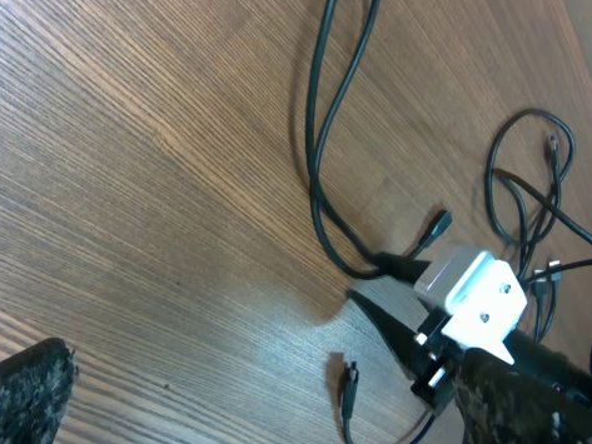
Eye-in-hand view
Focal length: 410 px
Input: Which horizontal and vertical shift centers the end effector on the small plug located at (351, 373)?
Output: The move is 7.1 cm right and 20.4 cm down.
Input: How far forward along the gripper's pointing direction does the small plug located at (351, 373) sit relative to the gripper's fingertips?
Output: Around 18.8 cm forward.
